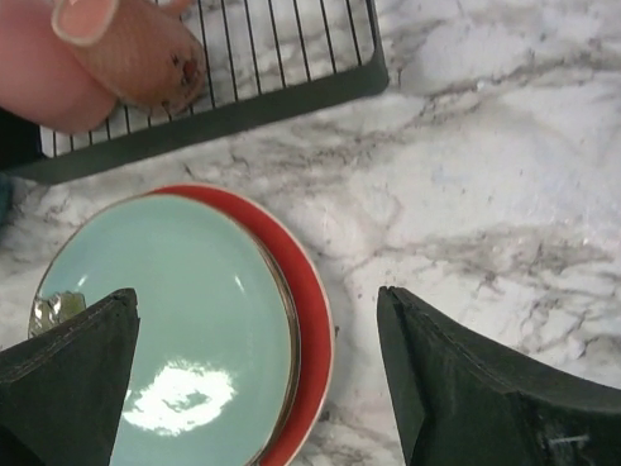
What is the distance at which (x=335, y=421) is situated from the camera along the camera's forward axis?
324 millimetres

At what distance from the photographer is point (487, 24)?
0.330 metres

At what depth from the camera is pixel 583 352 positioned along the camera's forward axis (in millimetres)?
293

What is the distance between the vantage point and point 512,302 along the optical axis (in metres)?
0.306

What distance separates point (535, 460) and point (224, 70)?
0.362 metres

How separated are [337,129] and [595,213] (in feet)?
0.550

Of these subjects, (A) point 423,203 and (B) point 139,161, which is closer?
(A) point 423,203

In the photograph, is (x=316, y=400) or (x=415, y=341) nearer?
(x=415, y=341)

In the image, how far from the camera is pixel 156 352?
1.090 ft

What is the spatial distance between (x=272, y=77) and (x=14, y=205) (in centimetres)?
25.2

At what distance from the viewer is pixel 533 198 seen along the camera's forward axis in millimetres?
310

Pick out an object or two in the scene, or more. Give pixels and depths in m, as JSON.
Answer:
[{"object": "red plate", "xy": [314, 309], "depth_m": 0.306}]

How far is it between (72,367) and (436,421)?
7.5 centimetres

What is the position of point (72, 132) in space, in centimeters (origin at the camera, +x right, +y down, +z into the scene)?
(-18.2, -7.7, 36.8)

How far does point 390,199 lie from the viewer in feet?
1.091

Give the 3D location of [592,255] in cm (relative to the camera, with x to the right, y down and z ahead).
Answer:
(16.5, 1.3, 29.8)

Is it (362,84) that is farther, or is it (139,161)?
(139,161)

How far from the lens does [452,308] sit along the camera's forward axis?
0.315 meters
